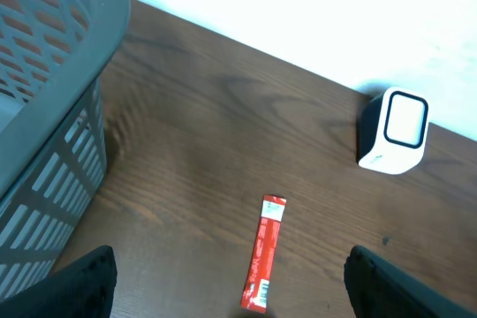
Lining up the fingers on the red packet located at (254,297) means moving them three centimetres right and twenty-six centimetres down.
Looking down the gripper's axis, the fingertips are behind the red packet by nineteen centimetres.
